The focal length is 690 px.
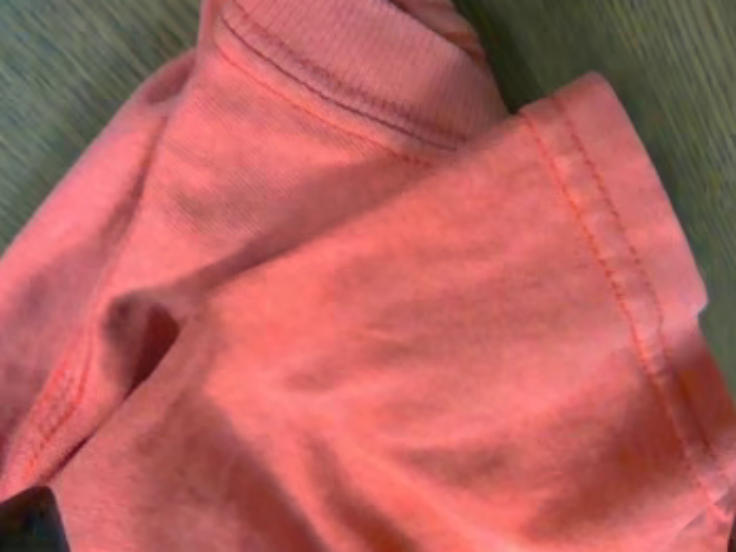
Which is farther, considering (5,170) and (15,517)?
(5,170)

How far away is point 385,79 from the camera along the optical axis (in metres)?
0.138

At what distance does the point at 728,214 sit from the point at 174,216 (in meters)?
0.142

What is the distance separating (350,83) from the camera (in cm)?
13.8

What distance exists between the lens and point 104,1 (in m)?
0.131

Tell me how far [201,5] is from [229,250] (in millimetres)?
50

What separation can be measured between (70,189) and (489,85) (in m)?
0.088

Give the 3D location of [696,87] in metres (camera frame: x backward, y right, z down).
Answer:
(-0.163, 0.081, -0.046)

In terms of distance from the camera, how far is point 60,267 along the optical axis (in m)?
0.146

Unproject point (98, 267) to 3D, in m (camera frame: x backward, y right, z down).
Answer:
(-0.148, -0.057, -0.002)

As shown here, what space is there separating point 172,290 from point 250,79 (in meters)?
0.049

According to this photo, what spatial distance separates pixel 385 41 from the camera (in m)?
0.135

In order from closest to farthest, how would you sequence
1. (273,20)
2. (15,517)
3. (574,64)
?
(15,517) → (273,20) → (574,64)

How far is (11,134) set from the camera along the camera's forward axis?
136 mm

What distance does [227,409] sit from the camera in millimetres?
164

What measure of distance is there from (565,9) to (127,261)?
109 mm

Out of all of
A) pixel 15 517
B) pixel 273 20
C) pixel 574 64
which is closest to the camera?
pixel 15 517

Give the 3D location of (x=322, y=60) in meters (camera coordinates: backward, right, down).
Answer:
(-0.135, -0.009, -0.042)

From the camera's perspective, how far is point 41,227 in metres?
0.142

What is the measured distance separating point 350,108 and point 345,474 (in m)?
0.093

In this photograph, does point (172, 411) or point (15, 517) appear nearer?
point (15, 517)

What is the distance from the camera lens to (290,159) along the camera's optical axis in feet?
0.471
